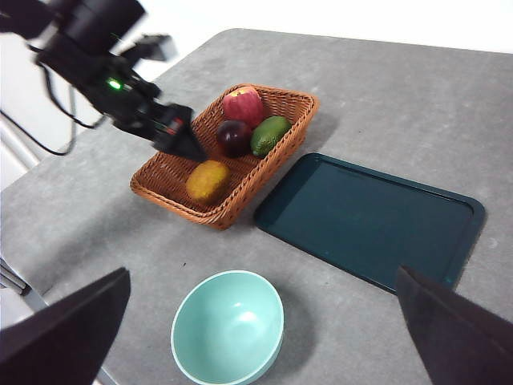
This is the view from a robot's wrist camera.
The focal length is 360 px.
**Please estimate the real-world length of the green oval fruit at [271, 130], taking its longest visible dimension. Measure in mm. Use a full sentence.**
Measured along its longest side, the green oval fruit at [271, 130] is about 74 mm.

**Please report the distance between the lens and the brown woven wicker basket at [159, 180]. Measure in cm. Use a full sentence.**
In camera coordinates, the brown woven wicker basket at [159, 180] has a depth of 58.9 cm.

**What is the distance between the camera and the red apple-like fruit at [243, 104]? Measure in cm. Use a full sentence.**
The range from the camera to the red apple-like fruit at [243, 104] is 60.9 cm.

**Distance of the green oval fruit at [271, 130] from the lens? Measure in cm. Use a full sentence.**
Looking through the camera, the green oval fruit at [271, 130] is about 56.7 cm away.

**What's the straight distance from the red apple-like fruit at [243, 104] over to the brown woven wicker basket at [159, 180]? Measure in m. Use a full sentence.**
The real-world distance between the red apple-like fruit at [243, 104] and the brown woven wicker basket at [159, 180] is approximately 0.189 m.

